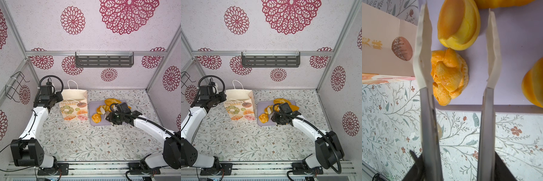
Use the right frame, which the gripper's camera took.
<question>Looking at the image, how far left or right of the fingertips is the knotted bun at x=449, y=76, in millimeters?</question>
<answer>left: 14 millimeters</answer>
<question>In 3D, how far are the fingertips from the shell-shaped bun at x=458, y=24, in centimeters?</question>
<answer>13.5 centimeters</answer>
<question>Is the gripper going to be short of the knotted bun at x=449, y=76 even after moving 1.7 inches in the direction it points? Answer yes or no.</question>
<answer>yes</answer>
